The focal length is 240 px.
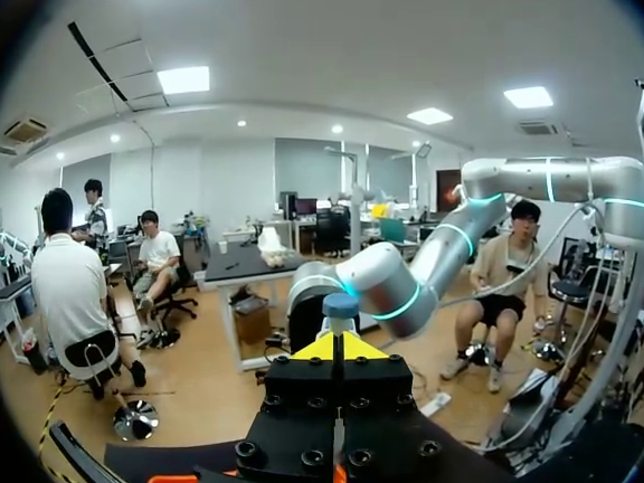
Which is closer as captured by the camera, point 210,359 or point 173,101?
point 210,359

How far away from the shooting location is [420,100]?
2811mm

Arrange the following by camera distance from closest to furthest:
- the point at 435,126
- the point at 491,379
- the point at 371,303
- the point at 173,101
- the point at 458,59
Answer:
the point at 371,303, the point at 491,379, the point at 458,59, the point at 173,101, the point at 435,126

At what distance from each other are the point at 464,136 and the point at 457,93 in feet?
8.090

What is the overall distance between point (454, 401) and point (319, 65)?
3.188m

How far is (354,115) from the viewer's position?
3603mm

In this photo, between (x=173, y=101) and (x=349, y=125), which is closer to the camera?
(x=173, y=101)

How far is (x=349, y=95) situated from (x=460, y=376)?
3489mm

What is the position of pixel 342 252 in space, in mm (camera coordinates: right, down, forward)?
(391, 202, 4478)

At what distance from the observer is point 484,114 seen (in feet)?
9.150

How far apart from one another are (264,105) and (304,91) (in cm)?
65.2

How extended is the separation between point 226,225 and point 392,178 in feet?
14.471

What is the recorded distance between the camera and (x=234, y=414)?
1082 millimetres

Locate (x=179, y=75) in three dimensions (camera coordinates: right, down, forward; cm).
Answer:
(-151.5, -172.3, 167.7)

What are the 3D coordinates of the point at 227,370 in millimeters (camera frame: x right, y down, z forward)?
(-720, 955, 1486)

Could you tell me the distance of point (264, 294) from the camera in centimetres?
279.2

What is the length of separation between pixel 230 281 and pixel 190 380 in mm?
886

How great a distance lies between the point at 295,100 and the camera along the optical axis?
303.8 centimetres

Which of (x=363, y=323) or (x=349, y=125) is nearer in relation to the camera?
(x=363, y=323)

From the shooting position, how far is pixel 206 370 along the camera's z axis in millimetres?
1448

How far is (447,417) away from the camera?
944mm

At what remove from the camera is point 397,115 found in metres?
3.630

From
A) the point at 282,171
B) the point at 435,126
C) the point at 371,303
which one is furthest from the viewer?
the point at 282,171
